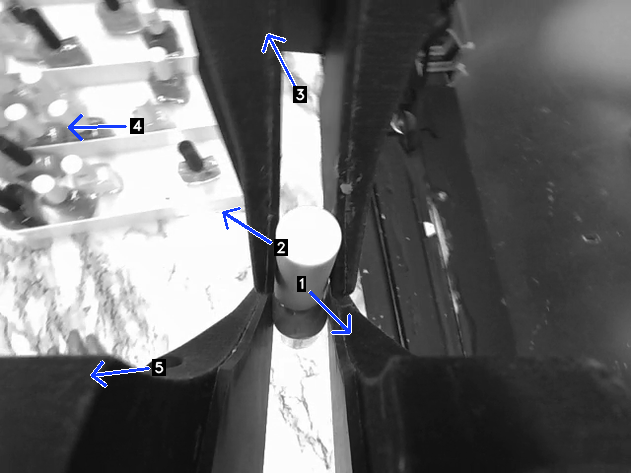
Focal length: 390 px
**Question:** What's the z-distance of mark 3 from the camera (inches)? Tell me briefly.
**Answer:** Relative to the camera, mark 3 sits at a depth of 2.7 inches.

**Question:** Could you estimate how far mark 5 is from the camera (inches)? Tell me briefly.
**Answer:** In this image, the depth of mark 5 is roughly 1.3 inches.

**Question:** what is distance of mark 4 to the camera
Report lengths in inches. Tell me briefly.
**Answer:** The camera sees mark 4 at a depth of 13.8 inches.

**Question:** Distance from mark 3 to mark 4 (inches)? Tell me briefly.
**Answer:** The estimated distance from mark 3 to mark 4 is 14.3 inches.

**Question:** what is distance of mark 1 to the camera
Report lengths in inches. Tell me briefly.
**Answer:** Mark 1 appears at a camera distance of 3.7 inches.

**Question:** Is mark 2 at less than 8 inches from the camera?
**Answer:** no

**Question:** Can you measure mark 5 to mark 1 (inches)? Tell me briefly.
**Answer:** Going straight from mark 5 to mark 1 covers 2.6 inches.

